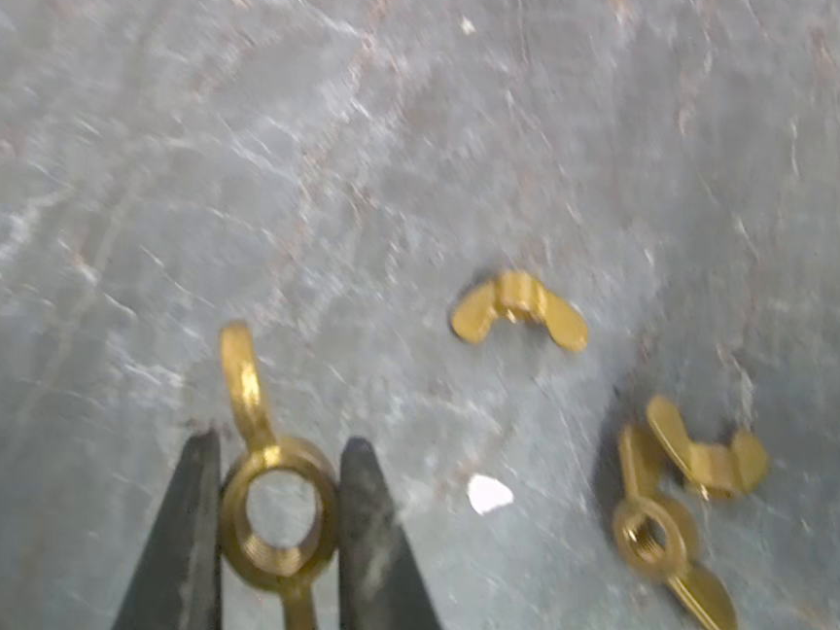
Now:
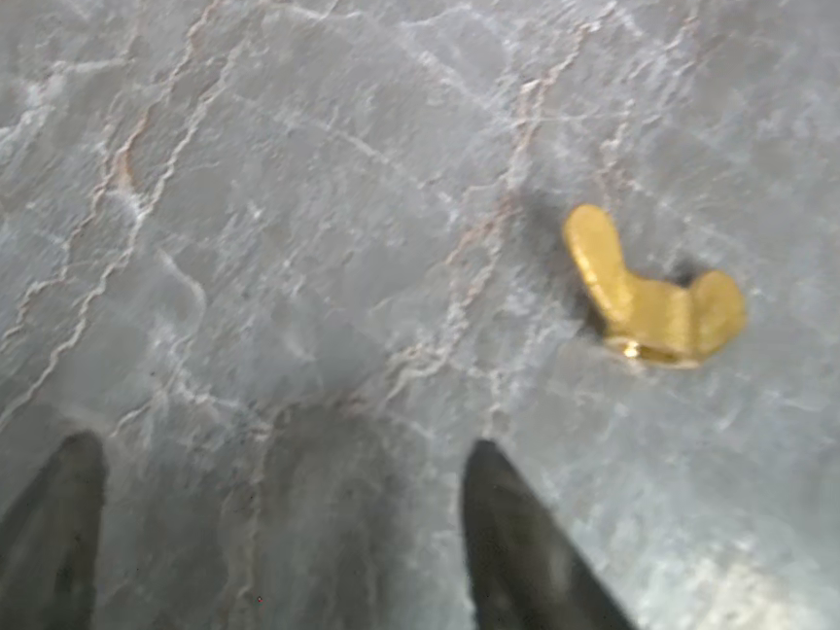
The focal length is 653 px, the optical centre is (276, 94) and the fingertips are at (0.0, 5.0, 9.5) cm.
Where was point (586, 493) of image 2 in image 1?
[355, 372]
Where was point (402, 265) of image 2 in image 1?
[245, 274]
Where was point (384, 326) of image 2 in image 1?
[238, 308]
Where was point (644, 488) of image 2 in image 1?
[386, 363]
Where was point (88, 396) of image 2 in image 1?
[76, 382]
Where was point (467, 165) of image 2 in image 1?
[277, 211]
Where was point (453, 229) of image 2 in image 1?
[272, 248]
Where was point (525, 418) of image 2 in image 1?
[321, 342]
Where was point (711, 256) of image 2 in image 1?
[416, 233]
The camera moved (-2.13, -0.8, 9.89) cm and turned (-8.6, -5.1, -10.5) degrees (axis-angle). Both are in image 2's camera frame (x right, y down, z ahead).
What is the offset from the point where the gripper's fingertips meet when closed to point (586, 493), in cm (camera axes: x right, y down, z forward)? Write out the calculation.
Match in image 1: (355, 372)
Lens distortion: small
Corrected for the turn = (355, 372) rotated by (8.6, 5.1, 10.5) degrees = (367, 280)
Disparity in x = 367 - 586 = -219 px
Pixels from centre = 367 - 276 = 91 px
Depth = (focal length * move right - pixels from centre * move ahead) / disparity = (653 * (-2.13) - 91 * 9.89) / (-219) = (-1390.89 - 899.99) / (-219) = -2290.88 / (-219) = 10.5 cm
Right of the camera: about 5.0 cm
Down from the camera: about 6.0 cm
Offset = (right, down, depth) - fingertips = (5.0, 6.0, 10.5) - (0.0, 5.0, 9.5) = (5.0, 1.0, 1.0) cm
Would the fingertips close on that exact spot? maybe
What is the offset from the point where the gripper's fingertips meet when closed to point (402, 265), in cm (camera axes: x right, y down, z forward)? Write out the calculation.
Match in image 1: (245, 274)
Lens distortion: small
Corrected for the turn = (245, 274) rotated by (8.6, 5.1, 10.5) degrees = (280, 169)
Disparity in x = 280 - 402 = -122 px
Pixels from centre = 280 - 276 = 4 px
Depth = (focal length * move right - pixels from centre * move ahead) / disparity = (653 * (-2.13) - 4 * 9.89) / (-122) = (-1390.89 - 39.56) / (-122) = -1430.45 / (-122) = 11.7 cm
Right of the camera: about 2.3 cm
Down from the camera: about 2.9 cm
Offset = (right, down, depth) - fingertips = (2.3, 2.9, 11.7) - (0.0, 5.0, 9.5) = (2.3, -2.1, 2.2) cm
Would the fingertips close on that exact spot? no
